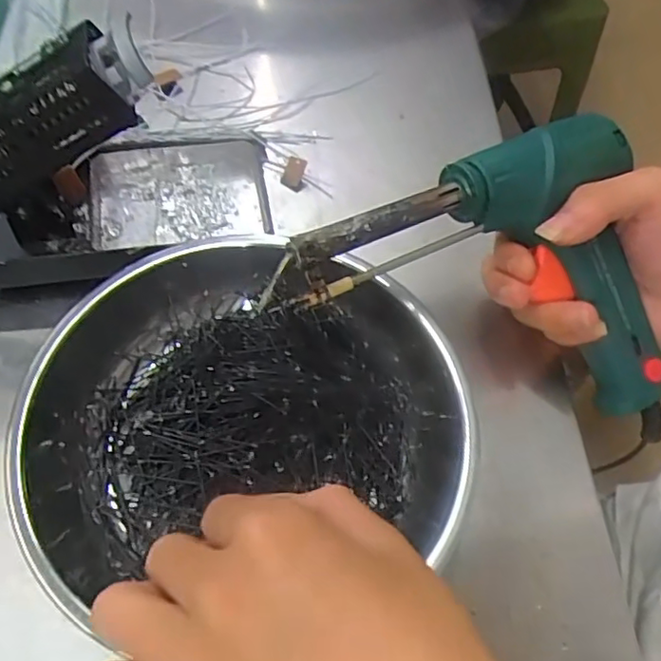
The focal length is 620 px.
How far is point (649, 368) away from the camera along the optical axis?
308 mm

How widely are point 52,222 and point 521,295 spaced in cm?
24.2

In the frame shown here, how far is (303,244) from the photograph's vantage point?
0.810ft

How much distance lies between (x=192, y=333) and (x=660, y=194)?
0.228 m

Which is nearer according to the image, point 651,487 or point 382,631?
point 382,631

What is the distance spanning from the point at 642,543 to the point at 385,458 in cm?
21.1

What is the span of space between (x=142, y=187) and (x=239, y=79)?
119mm

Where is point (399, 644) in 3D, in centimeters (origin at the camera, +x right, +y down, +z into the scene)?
(1.9, 8.6, 17.2)

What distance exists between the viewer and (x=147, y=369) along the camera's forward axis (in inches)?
11.99

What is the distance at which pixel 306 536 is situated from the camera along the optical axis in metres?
0.187

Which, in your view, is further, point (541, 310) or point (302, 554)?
point (541, 310)

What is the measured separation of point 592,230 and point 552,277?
0.031 metres

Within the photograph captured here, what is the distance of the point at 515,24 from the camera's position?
0.885m

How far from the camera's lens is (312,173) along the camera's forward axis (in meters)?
0.381

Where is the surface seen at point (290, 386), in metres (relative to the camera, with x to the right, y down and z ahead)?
(-0.019, 0.026, 0.292)

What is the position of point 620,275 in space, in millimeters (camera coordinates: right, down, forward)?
(140, -26, 301)

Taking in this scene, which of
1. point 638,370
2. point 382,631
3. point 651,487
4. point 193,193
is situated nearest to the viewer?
point 382,631

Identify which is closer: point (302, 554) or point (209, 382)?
point (302, 554)

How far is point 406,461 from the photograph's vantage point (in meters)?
0.289

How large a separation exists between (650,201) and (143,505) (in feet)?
0.853

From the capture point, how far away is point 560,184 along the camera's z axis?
0.934 ft

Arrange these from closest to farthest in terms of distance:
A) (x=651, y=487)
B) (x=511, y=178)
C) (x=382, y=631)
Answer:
(x=382, y=631)
(x=511, y=178)
(x=651, y=487)

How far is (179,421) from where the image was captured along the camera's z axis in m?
0.281
